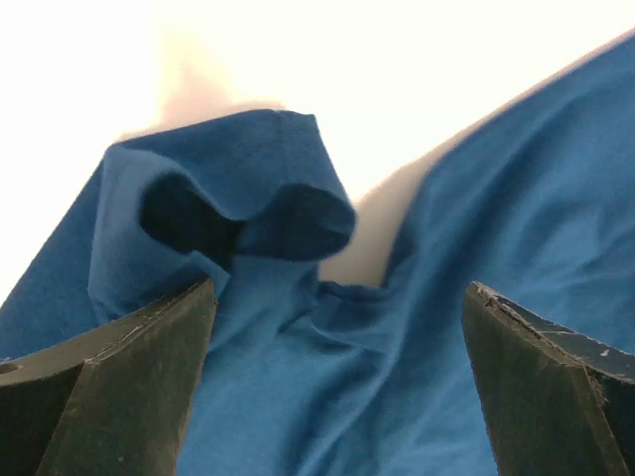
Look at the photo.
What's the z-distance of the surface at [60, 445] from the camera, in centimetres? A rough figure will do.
7 cm

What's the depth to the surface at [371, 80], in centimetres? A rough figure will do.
16 cm

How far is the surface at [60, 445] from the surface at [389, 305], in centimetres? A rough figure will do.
15 cm

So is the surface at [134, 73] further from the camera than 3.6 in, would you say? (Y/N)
Y

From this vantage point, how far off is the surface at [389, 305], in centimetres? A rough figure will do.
20 cm

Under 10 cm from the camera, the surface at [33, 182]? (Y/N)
N

